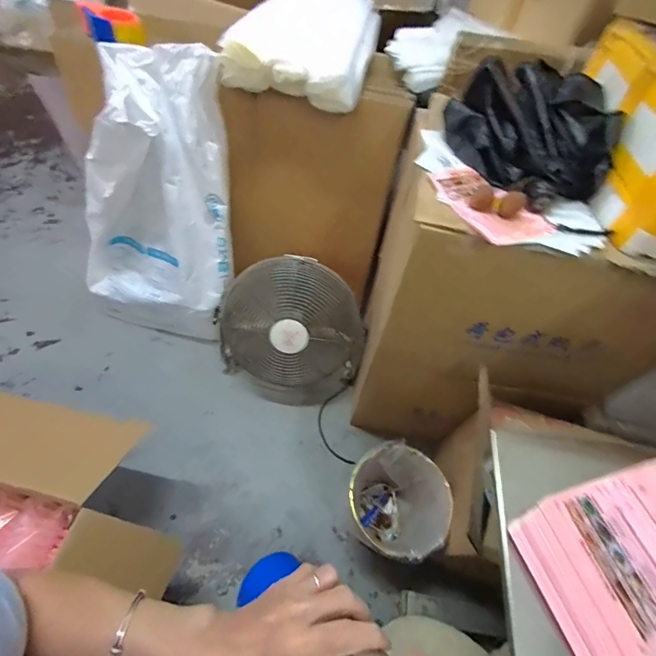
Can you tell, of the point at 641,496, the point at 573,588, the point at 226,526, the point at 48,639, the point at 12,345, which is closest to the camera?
the point at 48,639

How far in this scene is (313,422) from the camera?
1.098 meters

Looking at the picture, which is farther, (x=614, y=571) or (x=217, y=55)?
(x=217, y=55)

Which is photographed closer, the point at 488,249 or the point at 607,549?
the point at 607,549

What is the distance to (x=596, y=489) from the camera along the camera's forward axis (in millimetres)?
364

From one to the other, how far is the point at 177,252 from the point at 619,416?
1.124 metres

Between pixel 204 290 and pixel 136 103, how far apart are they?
1.518ft

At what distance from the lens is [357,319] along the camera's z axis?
106.3 cm

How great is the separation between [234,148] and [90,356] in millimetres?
792

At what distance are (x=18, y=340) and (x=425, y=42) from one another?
4.666 feet

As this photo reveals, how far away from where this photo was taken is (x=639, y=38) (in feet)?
1.588

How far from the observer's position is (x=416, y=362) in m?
0.754

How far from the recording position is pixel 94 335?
1200mm

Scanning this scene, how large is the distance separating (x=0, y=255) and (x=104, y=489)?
3.341ft

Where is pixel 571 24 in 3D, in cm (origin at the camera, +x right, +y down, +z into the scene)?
(49.0, -61.0, 73.6)

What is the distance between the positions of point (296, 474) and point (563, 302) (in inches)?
30.68

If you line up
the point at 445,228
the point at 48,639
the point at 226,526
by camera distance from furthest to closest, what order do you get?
the point at 226,526 > the point at 445,228 > the point at 48,639

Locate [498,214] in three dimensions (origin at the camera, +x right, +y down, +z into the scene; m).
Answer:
(0.242, -0.161, 0.520)

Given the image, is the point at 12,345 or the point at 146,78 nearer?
the point at 146,78

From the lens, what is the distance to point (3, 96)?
186.4 centimetres

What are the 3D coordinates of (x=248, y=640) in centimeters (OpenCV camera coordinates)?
(-6.2, 24.5, 28.6)

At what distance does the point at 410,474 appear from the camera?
0.966m

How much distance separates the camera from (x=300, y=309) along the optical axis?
3.113 ft
